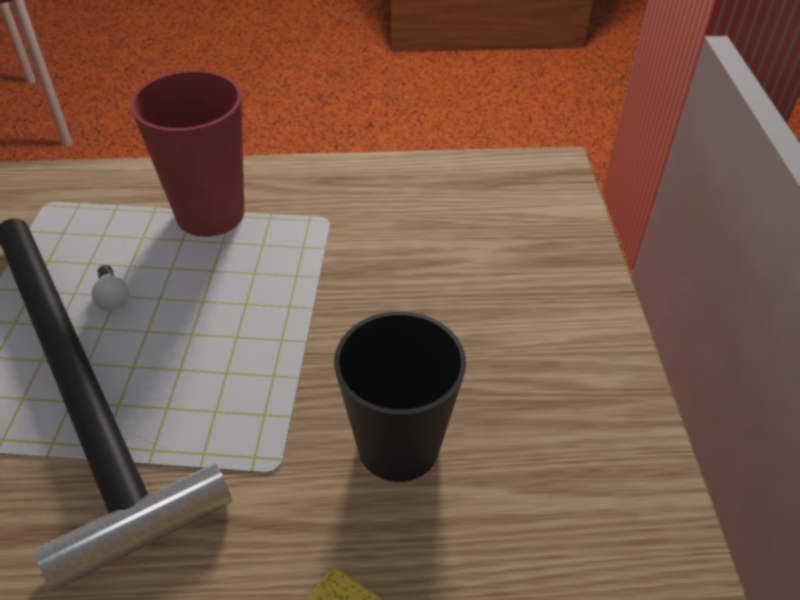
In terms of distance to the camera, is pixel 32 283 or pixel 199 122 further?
pixel 199 122

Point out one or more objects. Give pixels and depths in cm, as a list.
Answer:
- bulb [109, 290]: 59.7 cm
- hammer [98, 439]: 50.6 cm

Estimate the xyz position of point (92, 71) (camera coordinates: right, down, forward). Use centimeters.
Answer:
(-97.1, -72.2, 254.0)

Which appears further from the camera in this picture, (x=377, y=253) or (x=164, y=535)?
(x=377, y=253)

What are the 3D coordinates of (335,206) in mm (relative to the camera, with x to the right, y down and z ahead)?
(-57, -82, 707)

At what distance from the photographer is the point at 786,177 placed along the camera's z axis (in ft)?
1.91

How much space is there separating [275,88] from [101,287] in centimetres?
200.0

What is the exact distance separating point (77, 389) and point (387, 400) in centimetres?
20.6

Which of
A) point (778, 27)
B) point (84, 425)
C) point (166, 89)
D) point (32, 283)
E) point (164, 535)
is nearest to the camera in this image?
point (164, 535)

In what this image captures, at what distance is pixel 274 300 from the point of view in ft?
2.05

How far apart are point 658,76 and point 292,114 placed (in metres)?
1.10

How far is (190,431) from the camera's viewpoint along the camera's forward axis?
1.777ft

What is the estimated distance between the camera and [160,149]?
603mm

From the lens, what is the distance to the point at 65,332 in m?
0.57

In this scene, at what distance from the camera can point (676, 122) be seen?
1.64m

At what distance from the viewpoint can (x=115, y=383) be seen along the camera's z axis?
1.866 ft

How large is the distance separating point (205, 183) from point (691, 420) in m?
0.50

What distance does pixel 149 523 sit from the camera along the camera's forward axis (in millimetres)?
470
